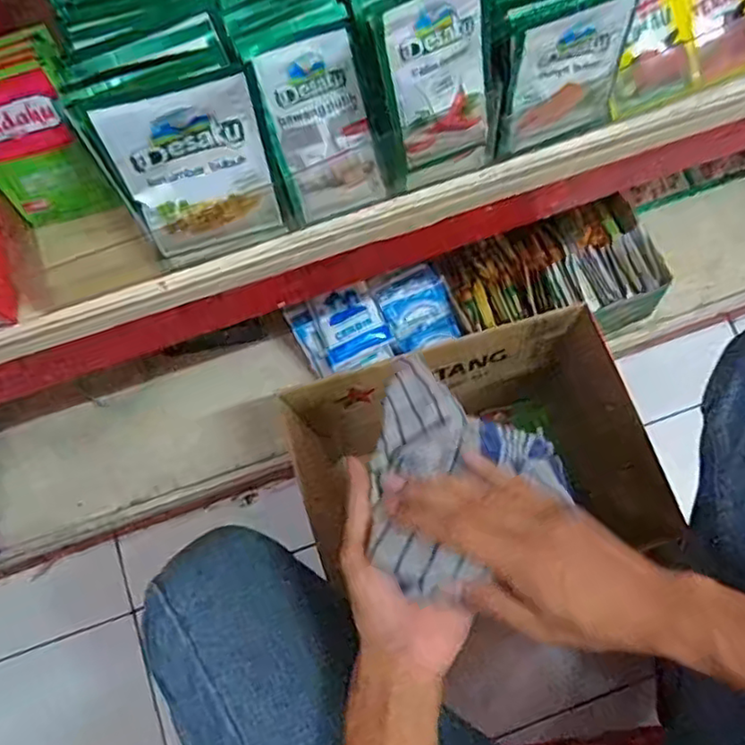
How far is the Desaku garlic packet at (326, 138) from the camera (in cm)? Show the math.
Opposite edges: (294, 40), (338, 215)
True size ≈ 10.9 cm
Size in pixels = √((338 − 294)² + (215 − 40)²) = 180 px
Focal length ≈ 650 px
Distance from the camera = focal length × true size / size in pixels = 650 × 10.9 / 180 = 39.4 cm
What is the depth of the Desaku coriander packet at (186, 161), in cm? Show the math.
Opposite edges: (148, 66), (208, 258)
True size ≈ 11.2 cm
Size in pixels = √((208 − 148)² + (258 − 66)²) = 201 px
Distance from the camera = focal length × true size / size in pixels = 650 × 11.2 / 201 = 36.2 cm
